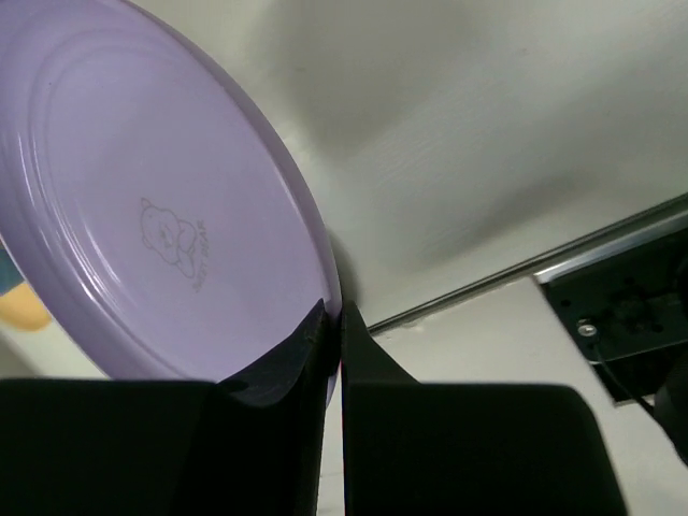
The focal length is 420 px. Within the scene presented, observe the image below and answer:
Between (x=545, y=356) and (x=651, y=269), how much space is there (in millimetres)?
99

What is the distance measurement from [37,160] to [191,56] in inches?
5.08

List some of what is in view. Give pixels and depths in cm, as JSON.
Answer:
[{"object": "lilac plate", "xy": [151, 215], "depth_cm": 19.0}]

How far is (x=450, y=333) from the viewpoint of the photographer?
337 millimetres

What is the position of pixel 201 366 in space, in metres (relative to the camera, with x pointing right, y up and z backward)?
(-0.081, -0.059, -0.222)

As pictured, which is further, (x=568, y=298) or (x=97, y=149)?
(x=568, y=298)

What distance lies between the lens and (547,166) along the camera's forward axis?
0.258m

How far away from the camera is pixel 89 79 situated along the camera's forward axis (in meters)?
0.160

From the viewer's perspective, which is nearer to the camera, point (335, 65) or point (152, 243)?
point (152, 243)

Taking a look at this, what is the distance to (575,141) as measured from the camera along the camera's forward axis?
0.247 m

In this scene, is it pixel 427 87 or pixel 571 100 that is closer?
pixel 571 100

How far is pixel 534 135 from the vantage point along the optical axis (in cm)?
25.3

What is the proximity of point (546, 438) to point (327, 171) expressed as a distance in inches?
11.55

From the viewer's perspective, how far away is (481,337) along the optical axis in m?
0.329

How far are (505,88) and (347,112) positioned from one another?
102mm

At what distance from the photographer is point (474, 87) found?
0.252 metres

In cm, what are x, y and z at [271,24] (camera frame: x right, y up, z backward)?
(-5.4, 15.2, -27.6)

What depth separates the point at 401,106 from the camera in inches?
10.72
